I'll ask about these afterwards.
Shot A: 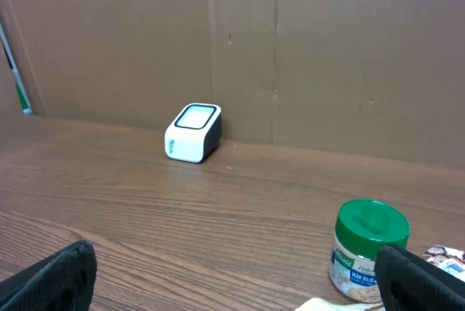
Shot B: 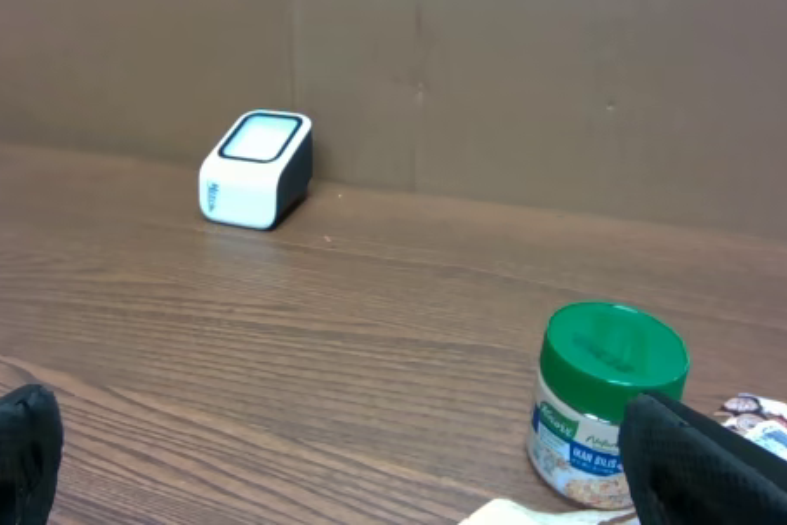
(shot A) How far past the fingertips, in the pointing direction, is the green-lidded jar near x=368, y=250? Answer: Looks like 11.9 centimeters.
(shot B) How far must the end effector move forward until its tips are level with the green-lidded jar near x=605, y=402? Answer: 12.0 centimeters in the pointing direction.
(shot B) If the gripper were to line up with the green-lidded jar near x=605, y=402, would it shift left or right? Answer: It's right for the green-lidded jar near x=605, y=402.
